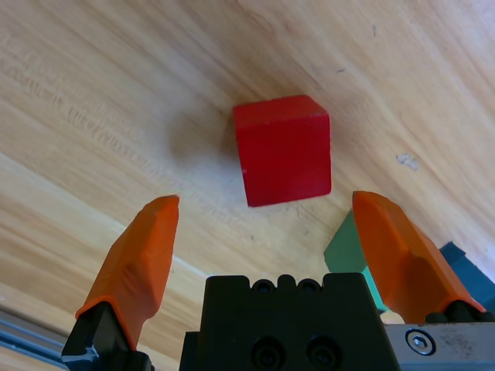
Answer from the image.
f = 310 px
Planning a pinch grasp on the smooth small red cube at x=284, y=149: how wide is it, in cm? My estimate is 3.9 cm.
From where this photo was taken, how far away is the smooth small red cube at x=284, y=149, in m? The depth is 0.129 m.
